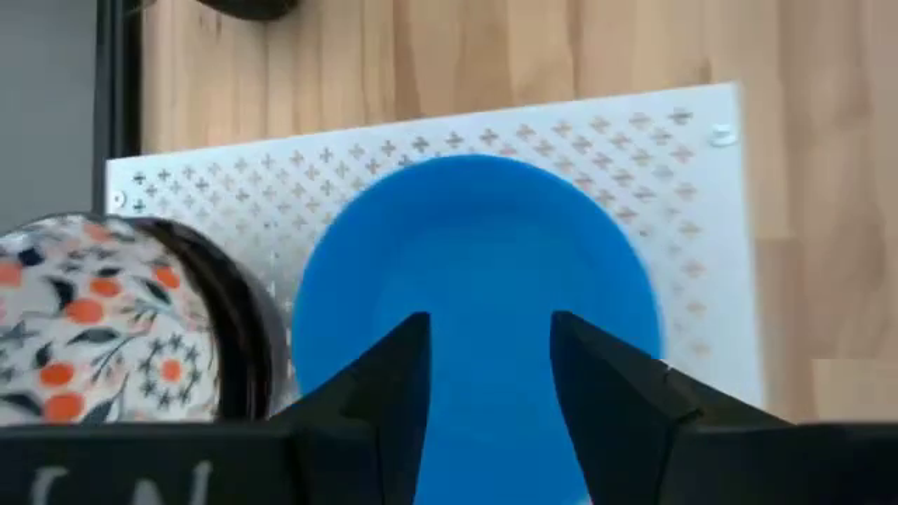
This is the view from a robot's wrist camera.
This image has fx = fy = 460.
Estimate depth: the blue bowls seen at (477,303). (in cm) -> 17.6
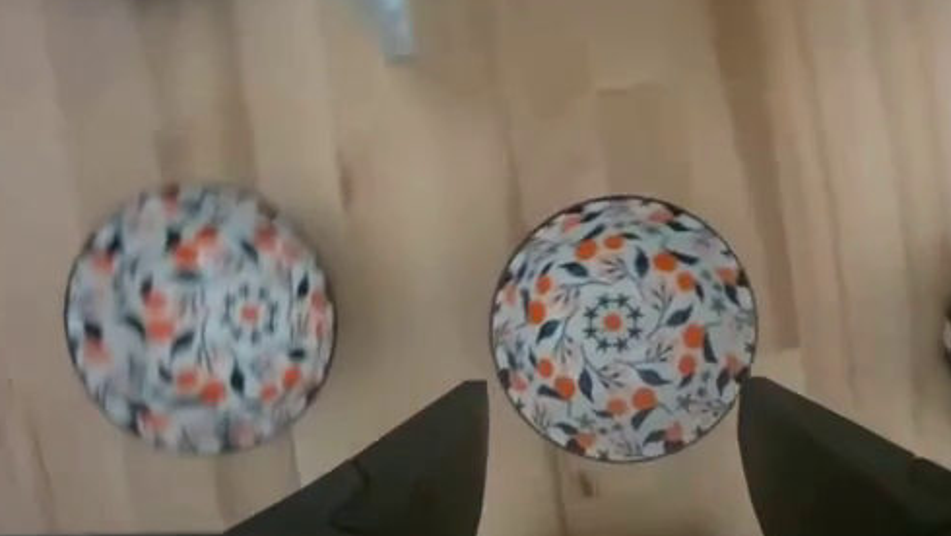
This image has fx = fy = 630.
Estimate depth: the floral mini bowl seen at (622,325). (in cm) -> 32.8
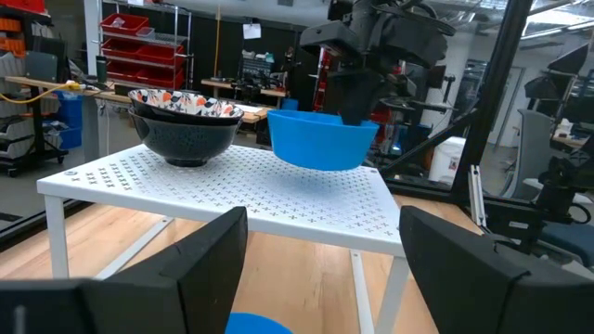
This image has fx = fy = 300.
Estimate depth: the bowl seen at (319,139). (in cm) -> 28.1
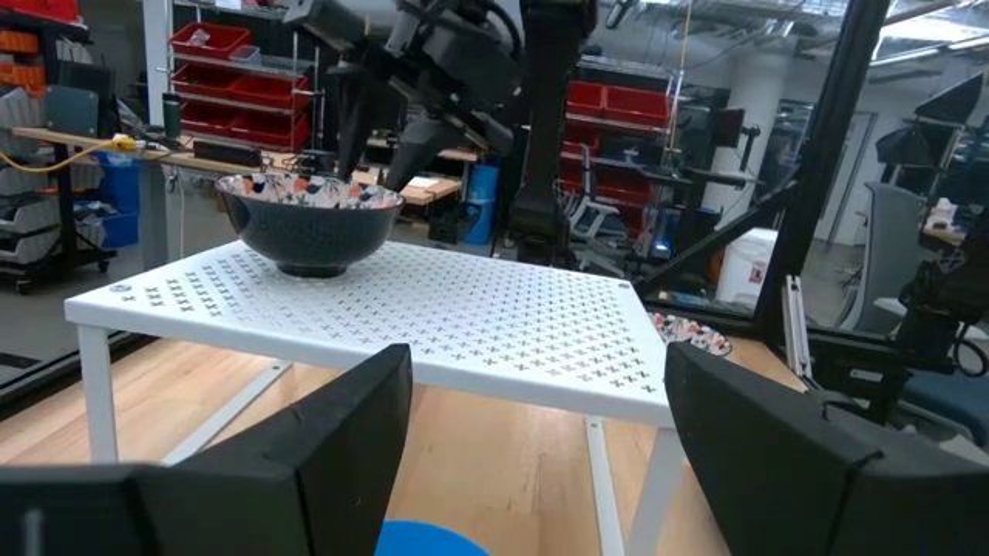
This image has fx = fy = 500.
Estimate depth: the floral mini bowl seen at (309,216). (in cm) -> 28.9
